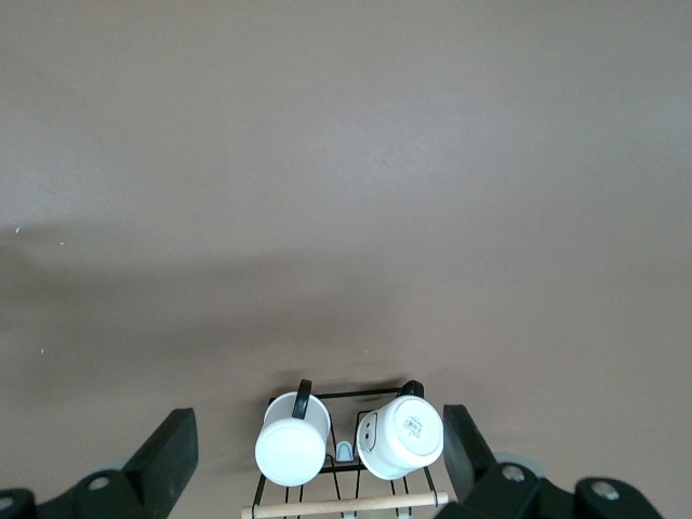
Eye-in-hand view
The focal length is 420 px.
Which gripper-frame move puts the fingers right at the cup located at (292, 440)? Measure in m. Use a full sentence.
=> I can touch the cup located at (292, 440) with my fingertips by moving 0.056 m to the left, 0.203 m down and 0.334 m forward.
